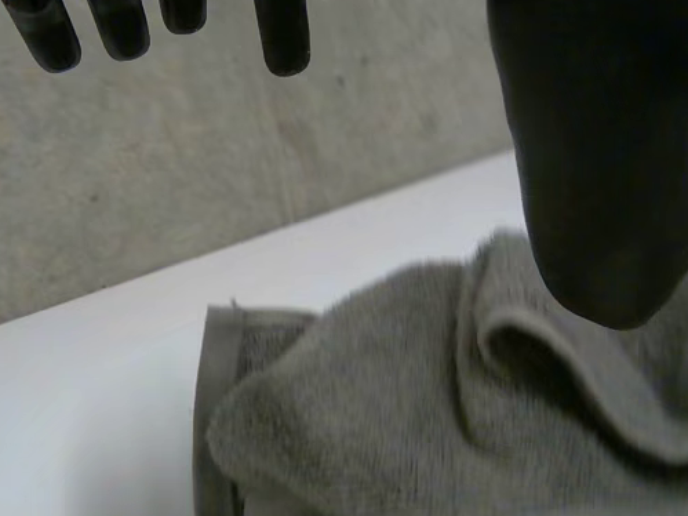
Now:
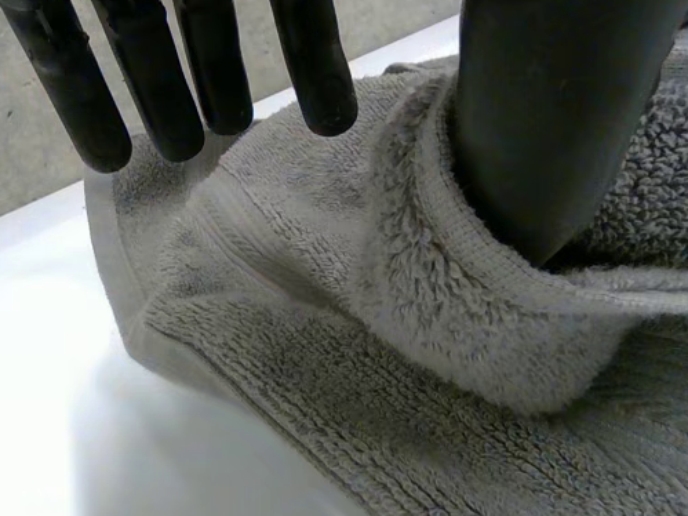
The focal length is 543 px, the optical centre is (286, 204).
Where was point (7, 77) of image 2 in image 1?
[97, 163]
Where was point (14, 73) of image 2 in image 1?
[105, 159]
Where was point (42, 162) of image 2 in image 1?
[118, 249]
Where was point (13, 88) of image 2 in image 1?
[101, 174]
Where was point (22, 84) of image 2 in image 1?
[111, 171]
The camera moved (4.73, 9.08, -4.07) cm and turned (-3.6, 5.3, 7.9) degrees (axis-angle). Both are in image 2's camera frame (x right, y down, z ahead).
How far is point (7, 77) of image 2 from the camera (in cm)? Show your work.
Same point in image 1: (97, 163)
Lens distortion: small
Without the rotation = (97, 163) rotated by (3.6, -5.3, -7.9) degrees = (31, 158)
Parallax in y = 158 - 77 = 81 px
Pixels from centre = 158 - 204 = -46 px
Depth = (focal length * move down - pixels from centre * move ahead) / parallax = (543 * 9.08 - (-46) * (-4.07)) / 81 = (4930.44 - 187.22) / 81 = 4743.22 / 81 = 58.6 cm
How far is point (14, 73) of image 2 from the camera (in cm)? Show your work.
Same point in image 1: (105, 159)
Lens distortion: small
Without the rotation = (105, 159) rotated by (3.6, -5.3, -7.9) degrees = (39, 152)
Parallax in y = 152 - 73 = 79 px
Pixels from centre = 152 - 204 = -52 px
Depth = (focal length * move down - pixels from centre * move ahead) / parallax = (543 * 9.08 - (-52) * (-4.07)) / 79 = (4930.44 - 211.64) / 79 = 4718.8 / 79 = 59.7 cm
